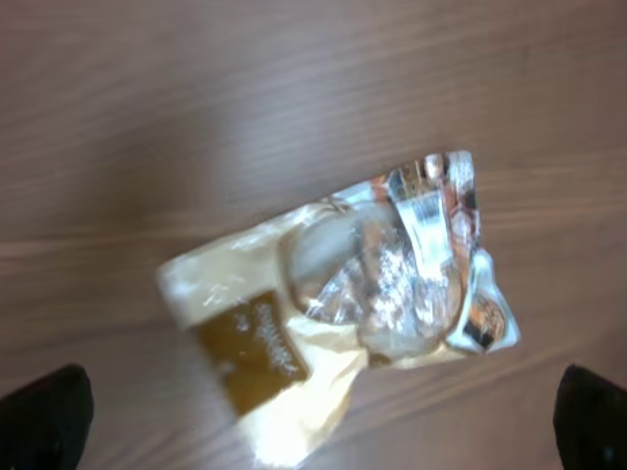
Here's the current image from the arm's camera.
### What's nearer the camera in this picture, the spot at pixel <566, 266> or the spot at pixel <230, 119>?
The spot at pixel <230, 119>

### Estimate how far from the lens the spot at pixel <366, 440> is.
376 mm

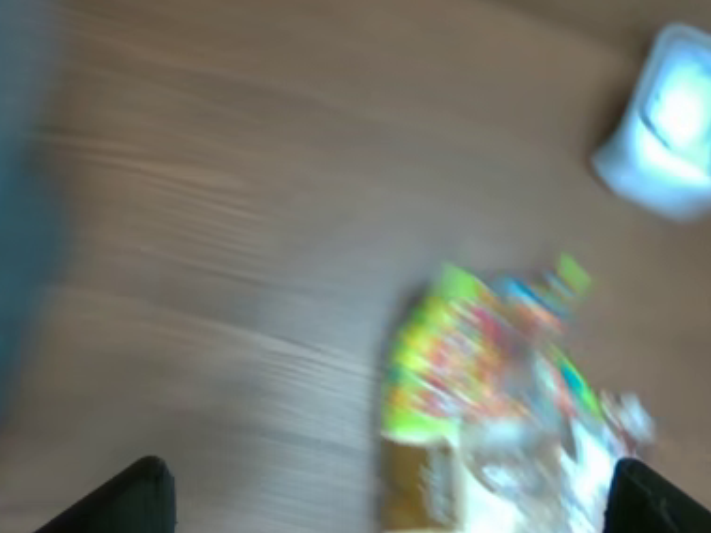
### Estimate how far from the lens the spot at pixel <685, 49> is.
512 mm

